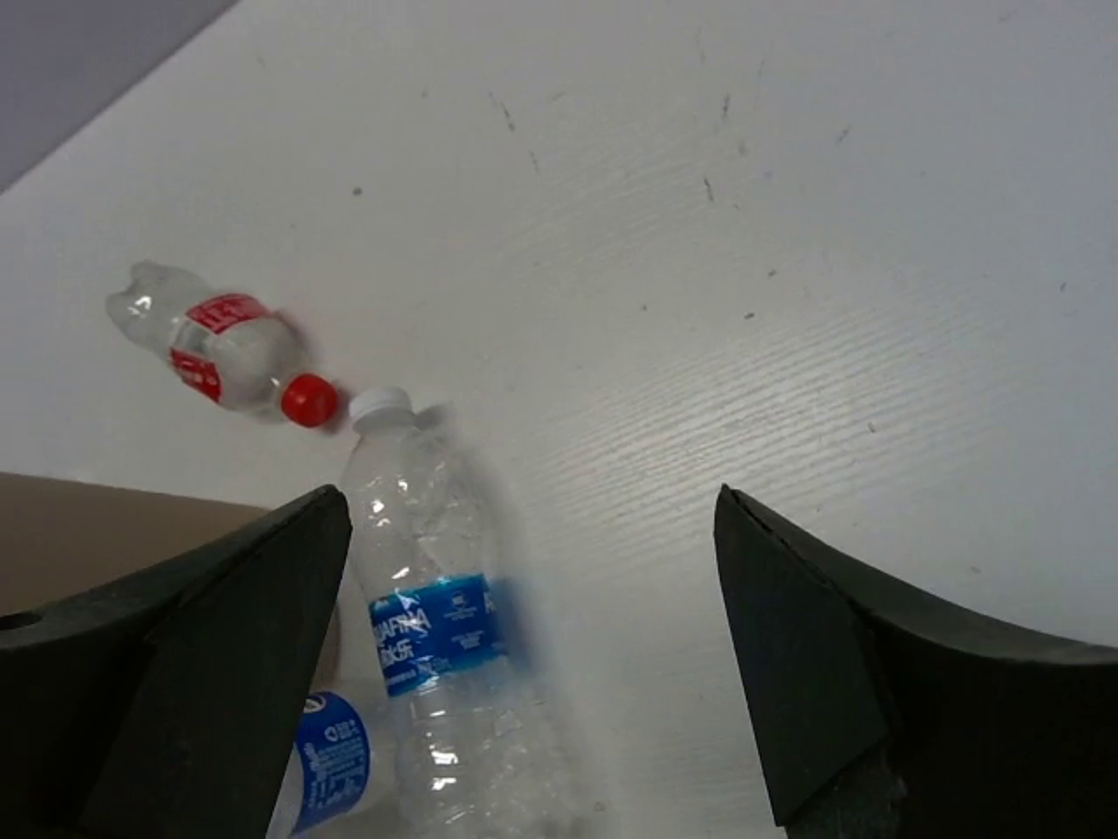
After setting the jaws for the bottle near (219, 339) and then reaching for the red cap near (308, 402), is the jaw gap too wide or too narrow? too wide
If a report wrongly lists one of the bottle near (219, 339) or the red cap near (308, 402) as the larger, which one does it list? the red cap
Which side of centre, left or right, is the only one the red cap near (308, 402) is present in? left
